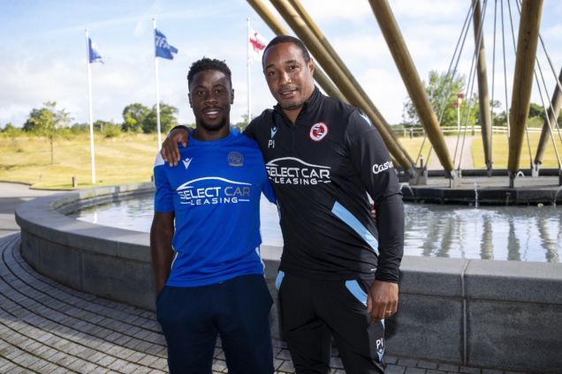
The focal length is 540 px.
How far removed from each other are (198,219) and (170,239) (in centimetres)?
26

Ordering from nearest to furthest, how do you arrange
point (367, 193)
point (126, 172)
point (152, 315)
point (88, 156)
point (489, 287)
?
point (367, 193), point (489, 287), point (152, 315), point (126, 172), point (88, 156)

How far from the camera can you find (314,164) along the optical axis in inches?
104

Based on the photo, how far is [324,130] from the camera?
8.70 feet

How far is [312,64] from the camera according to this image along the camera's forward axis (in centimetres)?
288

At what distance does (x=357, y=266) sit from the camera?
8.66 feet

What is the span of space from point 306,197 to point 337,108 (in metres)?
0.47

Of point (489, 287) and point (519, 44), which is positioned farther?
point (519, 44)

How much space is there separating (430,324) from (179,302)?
2105 millimetres

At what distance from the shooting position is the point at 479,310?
12.4 ft

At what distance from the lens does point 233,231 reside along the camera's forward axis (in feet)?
8.83

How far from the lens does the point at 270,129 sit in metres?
2.91

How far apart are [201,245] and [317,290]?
614 mm

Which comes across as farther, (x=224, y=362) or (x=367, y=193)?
(x=224, y=362)

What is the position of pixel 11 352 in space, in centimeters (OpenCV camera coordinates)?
(-220, 135, 443)

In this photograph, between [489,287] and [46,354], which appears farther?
[46,354]

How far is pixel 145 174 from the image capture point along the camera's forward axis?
112 feet

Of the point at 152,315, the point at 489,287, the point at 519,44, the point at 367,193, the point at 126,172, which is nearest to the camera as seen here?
the point at 367,193

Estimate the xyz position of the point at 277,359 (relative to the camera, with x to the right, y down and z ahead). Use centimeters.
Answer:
(-2, 131, 412)

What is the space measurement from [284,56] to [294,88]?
17cm

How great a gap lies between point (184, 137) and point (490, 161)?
56.8 ft

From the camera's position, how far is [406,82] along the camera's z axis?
10461 mm

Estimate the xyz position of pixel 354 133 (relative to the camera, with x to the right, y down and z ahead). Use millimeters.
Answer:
(350, -253, 2570)
